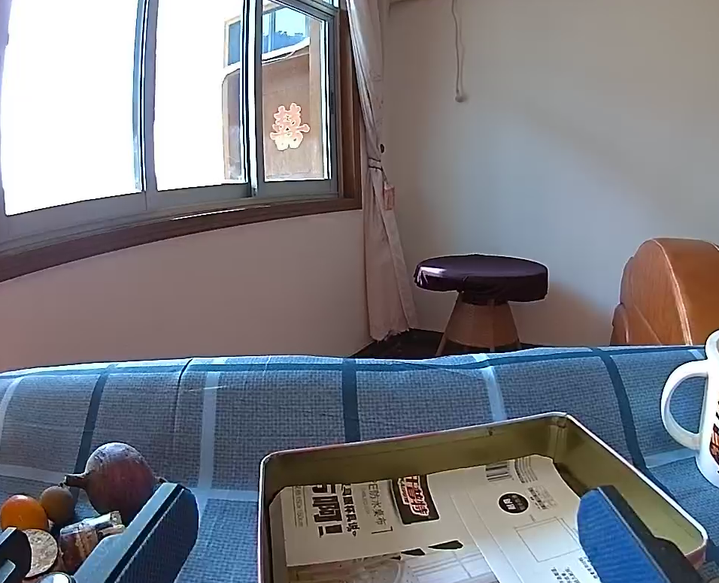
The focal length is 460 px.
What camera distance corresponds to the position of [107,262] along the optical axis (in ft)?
3.876

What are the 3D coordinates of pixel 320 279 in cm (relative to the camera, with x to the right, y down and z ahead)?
(-18.1, -5.8, 212.0)

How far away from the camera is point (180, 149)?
4.925 ft

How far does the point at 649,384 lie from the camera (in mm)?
314

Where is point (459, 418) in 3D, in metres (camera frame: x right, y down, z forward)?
(0.070, 0.088, 0.310)

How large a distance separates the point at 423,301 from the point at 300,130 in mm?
1145

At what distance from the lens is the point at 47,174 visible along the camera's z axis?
1.064 m

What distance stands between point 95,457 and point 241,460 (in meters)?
0.103

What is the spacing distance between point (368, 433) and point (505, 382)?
108mm

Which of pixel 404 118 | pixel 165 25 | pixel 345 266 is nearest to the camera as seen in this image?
pixel 165 25

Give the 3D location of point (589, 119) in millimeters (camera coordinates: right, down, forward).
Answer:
(1140, -914, 2034)

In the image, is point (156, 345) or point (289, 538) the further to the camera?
point (156, 345)

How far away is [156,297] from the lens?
135.2 centimetres

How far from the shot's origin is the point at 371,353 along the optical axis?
7.887ft

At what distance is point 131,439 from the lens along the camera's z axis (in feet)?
0.997

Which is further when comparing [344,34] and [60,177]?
[344,34]

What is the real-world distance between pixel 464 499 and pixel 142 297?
1275 millimetres

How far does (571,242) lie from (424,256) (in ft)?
2.703

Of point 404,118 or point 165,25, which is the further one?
point 404,118

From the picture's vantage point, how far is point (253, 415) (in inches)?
12.48

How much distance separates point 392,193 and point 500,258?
661mm

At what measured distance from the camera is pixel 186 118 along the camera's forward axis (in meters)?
1.507

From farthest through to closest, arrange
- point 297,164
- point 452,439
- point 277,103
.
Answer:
1. point 297,164
2. point 277,103
3. point 452,439
